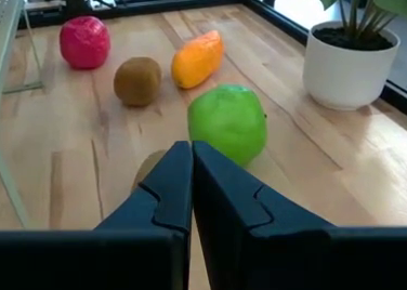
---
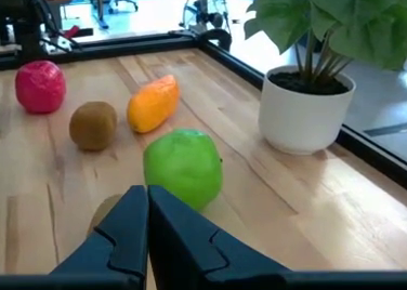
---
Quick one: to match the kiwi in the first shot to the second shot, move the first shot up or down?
down
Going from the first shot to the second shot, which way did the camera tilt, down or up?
up
